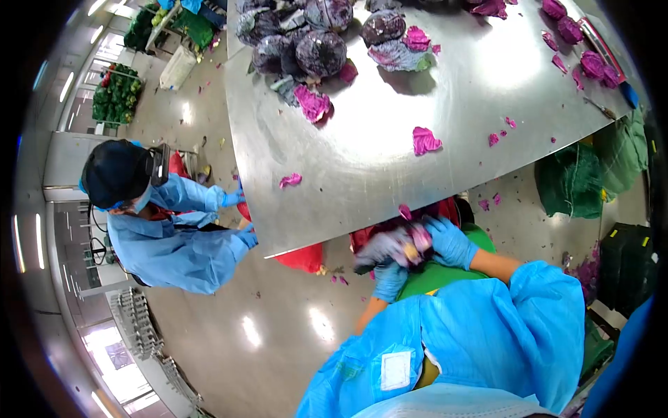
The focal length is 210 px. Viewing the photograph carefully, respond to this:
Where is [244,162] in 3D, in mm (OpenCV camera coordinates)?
(-280, -122, 574)

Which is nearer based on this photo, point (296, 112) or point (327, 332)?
point (296, 112)

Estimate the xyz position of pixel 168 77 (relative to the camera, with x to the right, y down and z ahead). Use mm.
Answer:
(-2230, -1655, 1720)

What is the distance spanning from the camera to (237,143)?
1.921ft

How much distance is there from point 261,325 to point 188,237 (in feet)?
4.17

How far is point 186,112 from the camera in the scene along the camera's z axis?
1918 mm

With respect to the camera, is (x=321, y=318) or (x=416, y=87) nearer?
(x=416, y=87)

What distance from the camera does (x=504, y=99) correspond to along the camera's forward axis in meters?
0.34

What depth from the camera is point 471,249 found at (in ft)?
1.33

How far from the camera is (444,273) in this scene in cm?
44.8

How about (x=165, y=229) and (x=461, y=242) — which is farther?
(x=165, y=229)

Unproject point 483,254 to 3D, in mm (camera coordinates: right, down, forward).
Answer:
(314, 110, 385)

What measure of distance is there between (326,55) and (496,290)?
536 mm

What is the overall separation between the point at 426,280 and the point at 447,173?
255 mm

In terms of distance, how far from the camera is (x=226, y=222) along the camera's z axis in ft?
5.44

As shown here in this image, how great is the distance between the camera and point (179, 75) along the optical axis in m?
1.77

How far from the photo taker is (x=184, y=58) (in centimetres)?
169.6

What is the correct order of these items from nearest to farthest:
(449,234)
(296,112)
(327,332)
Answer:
(449,234)
(296,112)
(327,332)

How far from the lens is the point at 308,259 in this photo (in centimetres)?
122.4

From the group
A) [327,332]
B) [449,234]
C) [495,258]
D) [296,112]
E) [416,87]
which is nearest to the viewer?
[495,258]

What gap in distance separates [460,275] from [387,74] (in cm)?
49.3

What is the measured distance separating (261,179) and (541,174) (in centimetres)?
153.2

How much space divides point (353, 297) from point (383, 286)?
3.100ft
